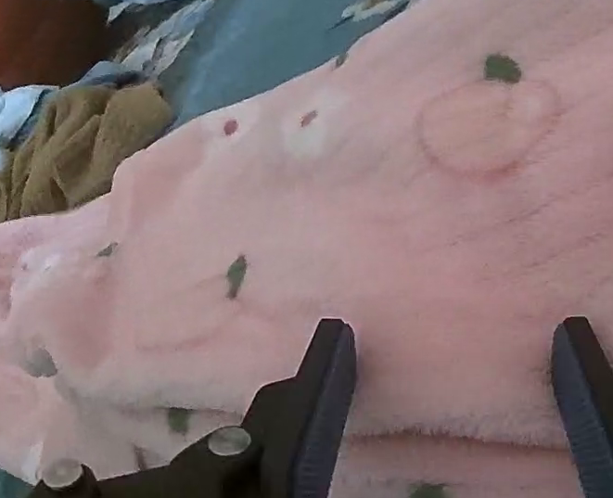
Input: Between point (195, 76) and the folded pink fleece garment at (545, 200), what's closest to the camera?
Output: The folded pink fleece garment at (545, 200)
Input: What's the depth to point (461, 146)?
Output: 14.3cm
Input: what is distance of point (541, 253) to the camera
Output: 11.6cm
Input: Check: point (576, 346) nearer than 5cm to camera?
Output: No
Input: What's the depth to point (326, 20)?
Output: 40.0cm
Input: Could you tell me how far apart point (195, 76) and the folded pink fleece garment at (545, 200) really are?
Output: 45.6cm
